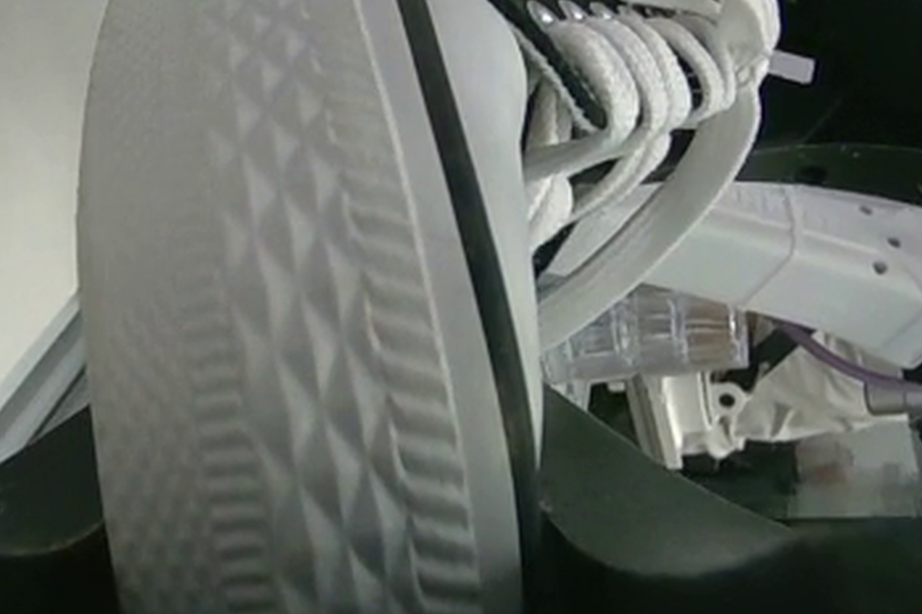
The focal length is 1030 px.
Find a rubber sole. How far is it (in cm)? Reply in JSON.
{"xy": [304, 465], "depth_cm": 6.4}
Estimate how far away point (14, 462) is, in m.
0.085
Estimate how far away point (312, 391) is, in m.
0.065
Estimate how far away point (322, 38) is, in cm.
7.7
